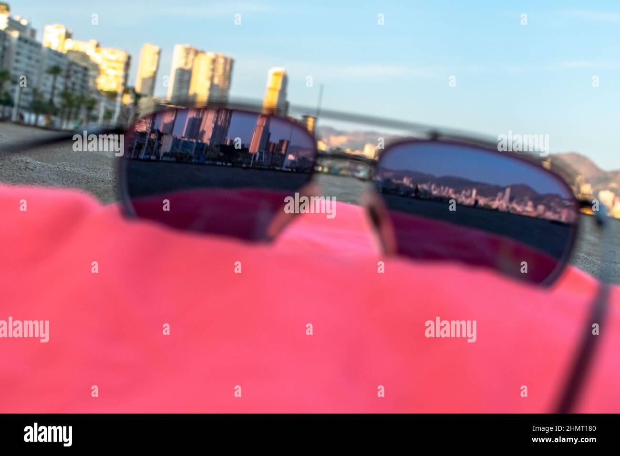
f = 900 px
<question>If you measured straight from the dark tinted lens seen at (x=477, y=208) to the sunglasses seen at (x=398, y=202) with a ruler, what would you get?
Options: 2.4cm | 1.3cm</question>
<answer>2.4cm</answer>
<question>Determine the length of the dark tinted lens seen at (x=477, y=208).
Options: 2.1cm | 3.6cm | 6.1cm | 1.3cm</question>
<answer>6.1cm</answer>
<question>Is it the dark tinted lens seen at (x=477, y=208) or the sunglasses temple arm seen at (x=594, y=317) that's closer to the camera?
Options: the dark tinted lens | the sunglasses temple arm</question>
<answer>the sunglasses temple arm</answer>
<question>Give me the longest visible dimension of the sunglasses seen at (x=398, y=202).
Options: 13.9cm | 26.1cm</question>
<answer>13.9cm</answer>
